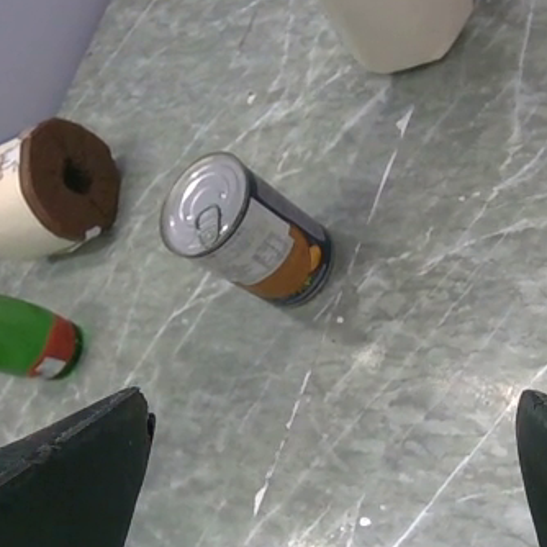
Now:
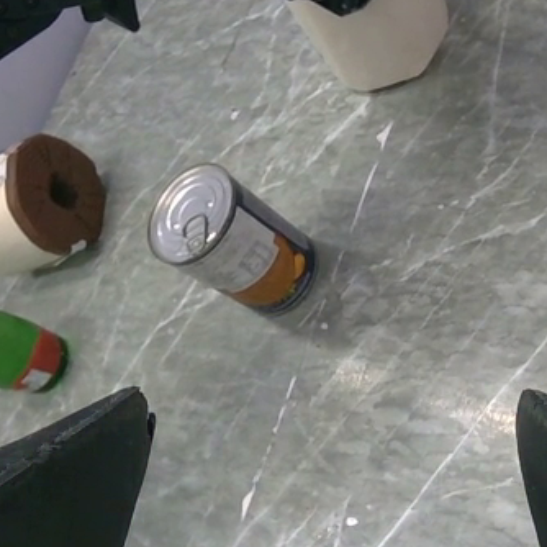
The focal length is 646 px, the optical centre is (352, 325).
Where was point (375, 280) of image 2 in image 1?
[393, 274]
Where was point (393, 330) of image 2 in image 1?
[411, 325]
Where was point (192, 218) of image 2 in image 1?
[205, 209]
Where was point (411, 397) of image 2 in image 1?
[428, 396]
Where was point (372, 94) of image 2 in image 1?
[392, 77]
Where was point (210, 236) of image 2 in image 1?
[223, 228]
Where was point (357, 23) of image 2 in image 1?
[377, 0]
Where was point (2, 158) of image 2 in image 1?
[16, 142]
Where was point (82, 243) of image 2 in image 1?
[97, 229]
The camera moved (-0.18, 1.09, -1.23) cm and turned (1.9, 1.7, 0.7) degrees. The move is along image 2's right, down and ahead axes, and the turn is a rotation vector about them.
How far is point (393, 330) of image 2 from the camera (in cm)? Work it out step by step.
In image 1: (411, 325)
Lens distortion: small
Corrected for the turn = (411, 325) rotated by (-1.9, -1.7, -0.7) degrees = (392, 346)
Parallax in y = 346 - 330 = 16 px
Pixels from centre = 346 - 325 = 21 px
Depth = (focal length * move down - pixels from centre * move ahead) / parallax = (646 * 1.09 - 21 * (-1.23)) / 16 = (704.14 - (-25.83)) / 16 = 729.97 / 16 = 45.6 cm
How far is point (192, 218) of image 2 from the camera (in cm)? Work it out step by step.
In image 1: (205, 209)
Lens distortion: small
Corrected for the turn = (205, 209) rotated by (-1.9, -1.7, -0.7) degrees = (184, 232)
Parallax in y = 232 - 218 = 14 px
Pixels from centre = 232 - 325 = -93 px
Depth = (focal length * move down - pixels from centre * move ahead) / parallax = (646 * 1.09 - (-93) * (-1.23)) / 14 = (704.14 - 114.39) / 14 = 589.75 / 14 = 42.1 cm
